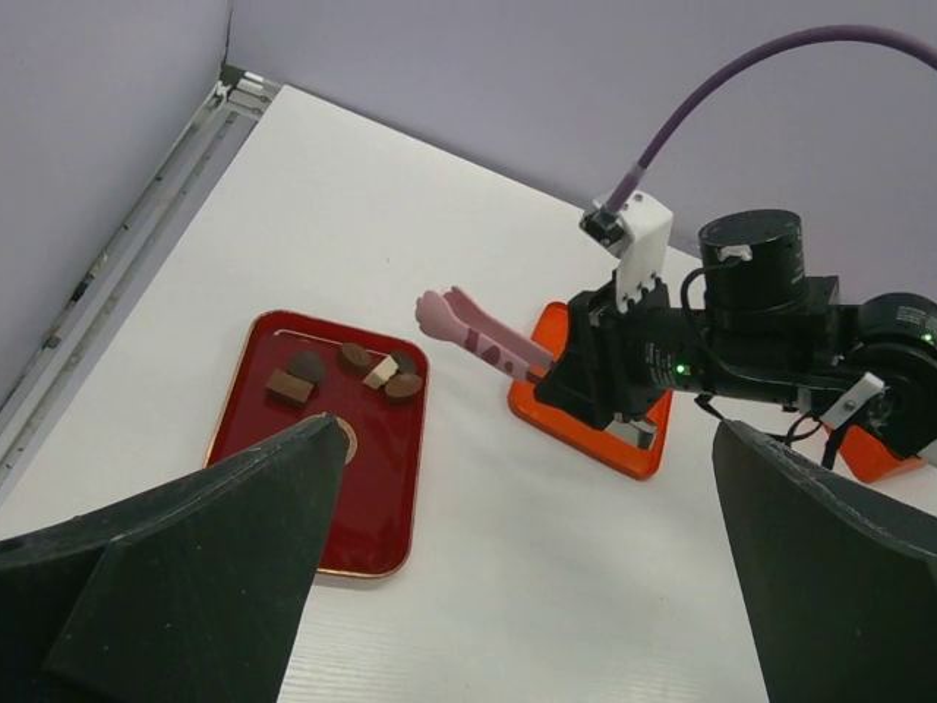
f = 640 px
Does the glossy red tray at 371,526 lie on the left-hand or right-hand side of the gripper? For the glossy red tray at 371,526, it's left.
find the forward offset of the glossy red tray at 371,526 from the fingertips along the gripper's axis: 143 millimetres forward.
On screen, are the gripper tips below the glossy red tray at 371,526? No.
